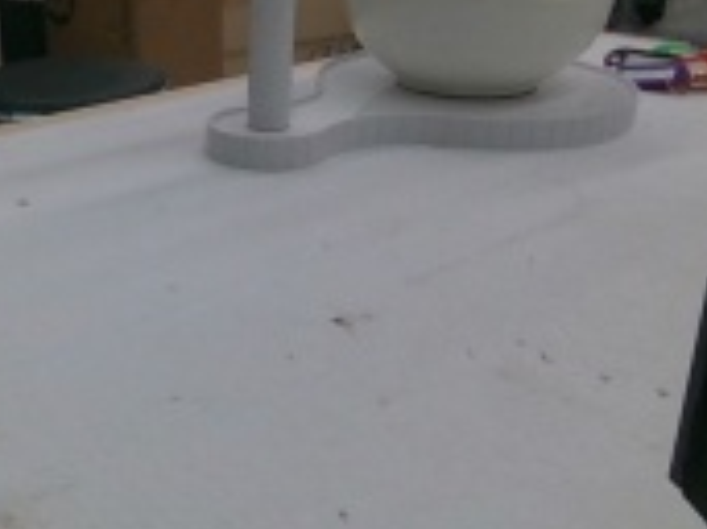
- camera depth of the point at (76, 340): 26.4 cm
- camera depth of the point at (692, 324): 30.8 cm
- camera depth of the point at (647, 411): 26.0 cm
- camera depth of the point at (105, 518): 19.3 cm
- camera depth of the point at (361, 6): 47.5 cm
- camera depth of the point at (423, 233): 36.3 cm
